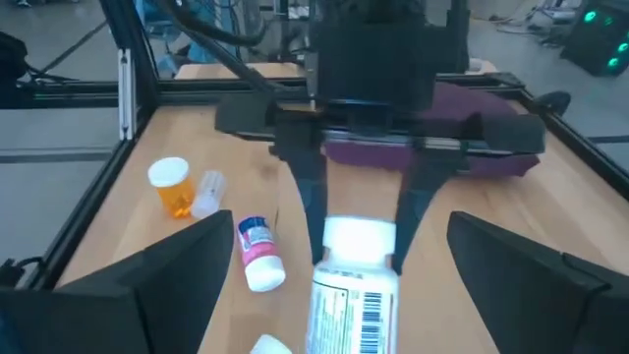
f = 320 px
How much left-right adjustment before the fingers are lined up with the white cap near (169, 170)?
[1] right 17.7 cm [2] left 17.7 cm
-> [2]
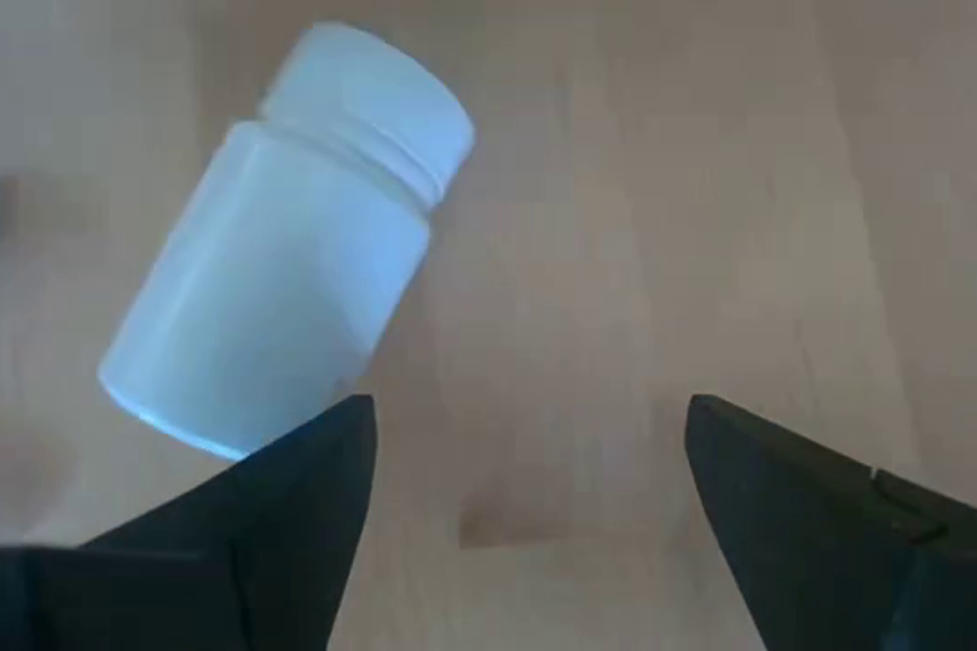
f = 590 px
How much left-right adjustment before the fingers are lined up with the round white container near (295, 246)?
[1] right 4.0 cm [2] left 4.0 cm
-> [2]
